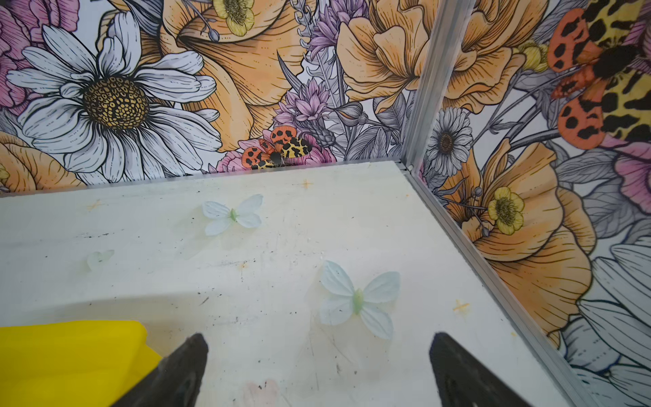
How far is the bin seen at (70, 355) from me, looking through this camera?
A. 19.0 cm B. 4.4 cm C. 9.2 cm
A
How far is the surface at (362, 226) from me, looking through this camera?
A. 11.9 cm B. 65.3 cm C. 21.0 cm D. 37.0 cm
D
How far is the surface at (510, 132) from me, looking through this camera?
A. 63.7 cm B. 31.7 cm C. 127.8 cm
B
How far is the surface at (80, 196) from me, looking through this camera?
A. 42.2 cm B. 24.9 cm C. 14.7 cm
A
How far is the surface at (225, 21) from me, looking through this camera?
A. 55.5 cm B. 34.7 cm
B
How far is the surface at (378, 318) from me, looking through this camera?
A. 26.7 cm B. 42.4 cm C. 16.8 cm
A
